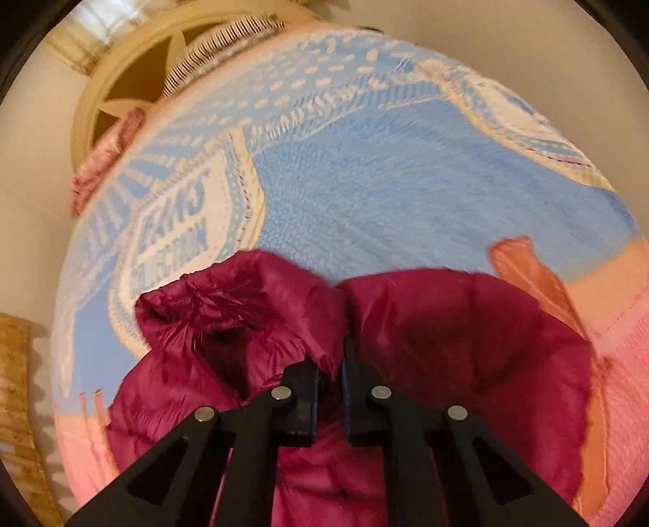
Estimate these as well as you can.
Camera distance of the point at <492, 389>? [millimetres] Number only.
101

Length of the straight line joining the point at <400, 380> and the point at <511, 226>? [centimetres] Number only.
14.5

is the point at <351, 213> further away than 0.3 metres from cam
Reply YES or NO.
NO.

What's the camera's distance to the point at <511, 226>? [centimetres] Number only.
15.3

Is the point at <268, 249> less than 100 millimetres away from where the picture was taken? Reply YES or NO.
NO.

